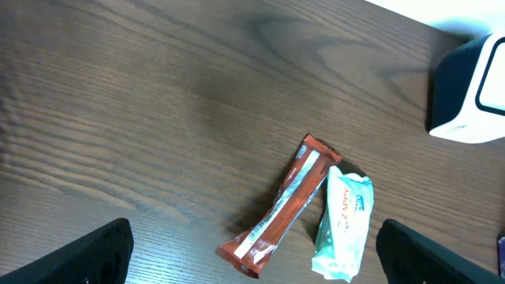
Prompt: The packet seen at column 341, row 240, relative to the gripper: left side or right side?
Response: right

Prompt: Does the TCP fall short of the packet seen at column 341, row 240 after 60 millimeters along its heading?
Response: yes

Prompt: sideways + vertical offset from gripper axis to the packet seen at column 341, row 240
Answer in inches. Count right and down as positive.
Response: 3.5, 5.3

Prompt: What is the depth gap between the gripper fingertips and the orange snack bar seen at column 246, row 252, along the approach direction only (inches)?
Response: 4.3

